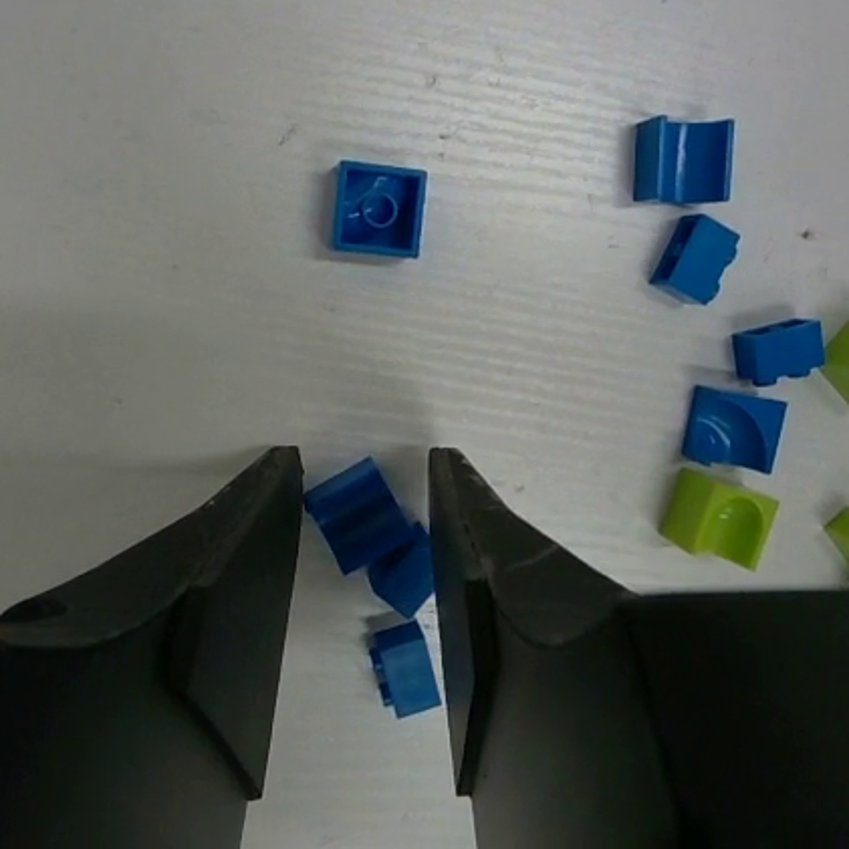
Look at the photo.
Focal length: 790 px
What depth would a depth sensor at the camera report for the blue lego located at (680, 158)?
15.3 cm
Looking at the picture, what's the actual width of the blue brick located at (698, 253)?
1.2 cm
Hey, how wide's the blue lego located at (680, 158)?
1.8 cm
